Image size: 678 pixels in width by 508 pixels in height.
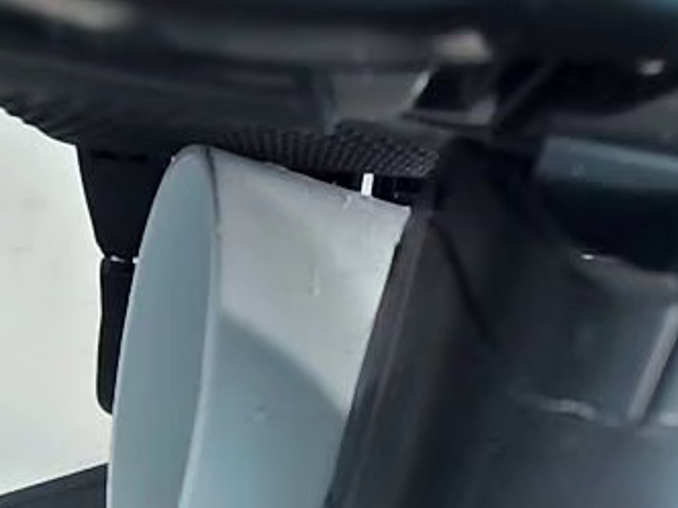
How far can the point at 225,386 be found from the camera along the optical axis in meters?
0.085

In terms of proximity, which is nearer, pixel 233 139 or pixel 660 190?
pixel 660 190

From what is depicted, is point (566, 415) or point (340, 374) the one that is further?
point (340, 374)

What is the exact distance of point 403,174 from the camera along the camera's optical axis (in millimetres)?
118

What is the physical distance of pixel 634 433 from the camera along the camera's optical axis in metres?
0.050

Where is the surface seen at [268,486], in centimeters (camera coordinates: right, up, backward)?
(-1.1, -3.4, -8.8)

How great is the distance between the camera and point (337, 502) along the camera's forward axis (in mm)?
74

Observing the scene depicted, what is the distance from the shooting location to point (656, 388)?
4.9 centimetres

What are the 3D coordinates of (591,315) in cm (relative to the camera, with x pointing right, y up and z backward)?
(2.0, -0.5, -4.8)

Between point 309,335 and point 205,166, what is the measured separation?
3.4cm

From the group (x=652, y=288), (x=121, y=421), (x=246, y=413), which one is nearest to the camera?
(x=652, y=288)

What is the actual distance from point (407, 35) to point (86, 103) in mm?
34

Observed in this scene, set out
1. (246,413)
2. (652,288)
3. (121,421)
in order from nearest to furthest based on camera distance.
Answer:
(652,288)
(246,413)
(121,421)

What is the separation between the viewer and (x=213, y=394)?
84 mm

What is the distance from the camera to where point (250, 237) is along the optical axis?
93 millimetres

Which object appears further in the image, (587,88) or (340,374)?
(340,374)

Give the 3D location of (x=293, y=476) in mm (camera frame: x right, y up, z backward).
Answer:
(-7, -33, -89)

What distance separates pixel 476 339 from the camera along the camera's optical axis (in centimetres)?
5.4

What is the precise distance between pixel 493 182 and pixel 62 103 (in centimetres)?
4.6

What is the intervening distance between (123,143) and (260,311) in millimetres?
53

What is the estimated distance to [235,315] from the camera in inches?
3.39

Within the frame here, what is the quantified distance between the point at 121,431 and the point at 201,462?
0.238 ft
